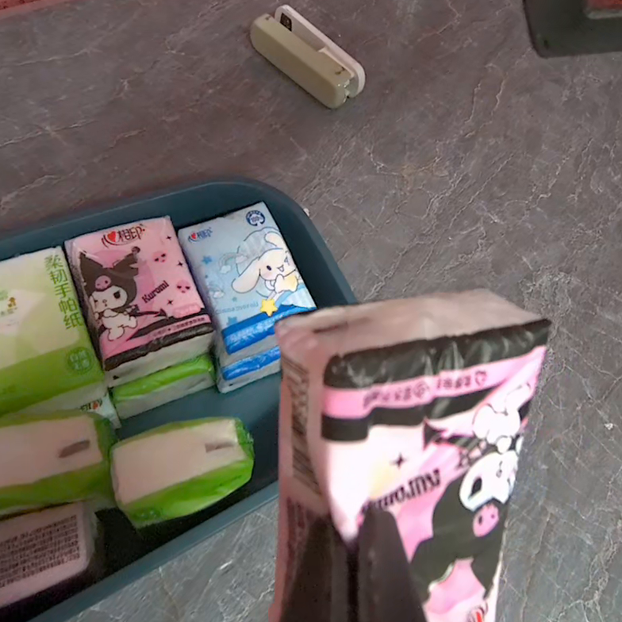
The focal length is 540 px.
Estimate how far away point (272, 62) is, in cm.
47.1
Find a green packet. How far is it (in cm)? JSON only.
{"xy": [179, 465], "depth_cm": 21.6}
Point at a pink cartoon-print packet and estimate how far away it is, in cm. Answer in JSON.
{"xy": [412, 375], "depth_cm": 8.7}
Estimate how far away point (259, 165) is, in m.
0.41
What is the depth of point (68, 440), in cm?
21.3
